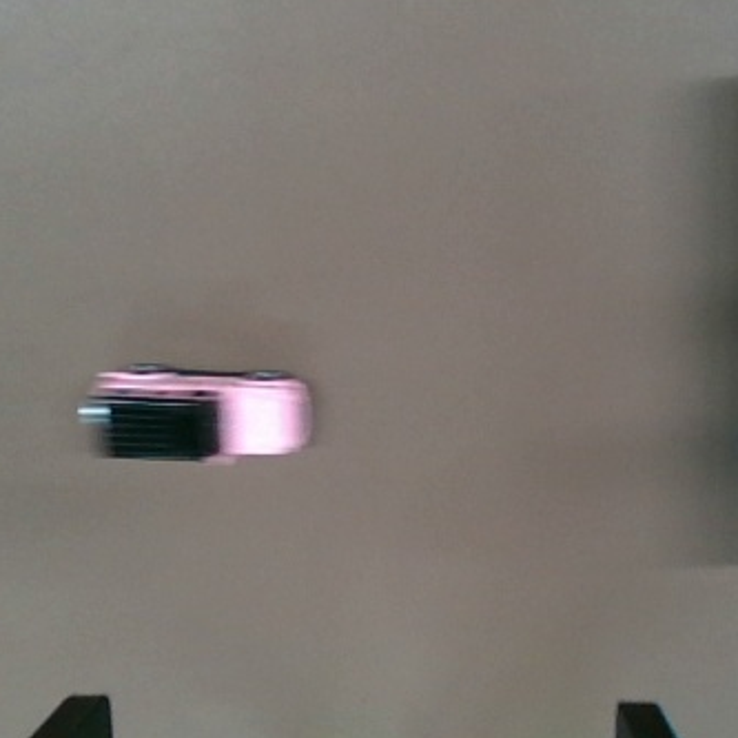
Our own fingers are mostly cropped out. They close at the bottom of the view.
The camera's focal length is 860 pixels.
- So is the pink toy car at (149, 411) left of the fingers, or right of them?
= left
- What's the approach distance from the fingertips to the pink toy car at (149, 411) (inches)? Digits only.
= 15.9
